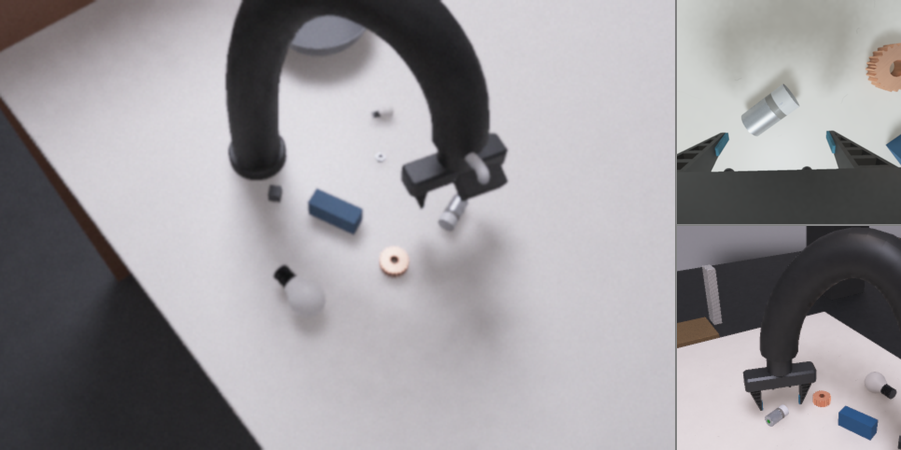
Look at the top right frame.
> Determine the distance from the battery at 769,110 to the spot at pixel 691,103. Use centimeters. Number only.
8.4
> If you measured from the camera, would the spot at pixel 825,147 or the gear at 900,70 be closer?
gear at 900,70
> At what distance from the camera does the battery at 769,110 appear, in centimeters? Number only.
15.5
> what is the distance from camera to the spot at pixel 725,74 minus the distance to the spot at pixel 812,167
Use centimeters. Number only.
-3.1
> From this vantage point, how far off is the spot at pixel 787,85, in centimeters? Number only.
17.5
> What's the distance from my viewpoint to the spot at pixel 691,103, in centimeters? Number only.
18.0
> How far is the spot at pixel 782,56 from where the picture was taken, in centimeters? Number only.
16.6
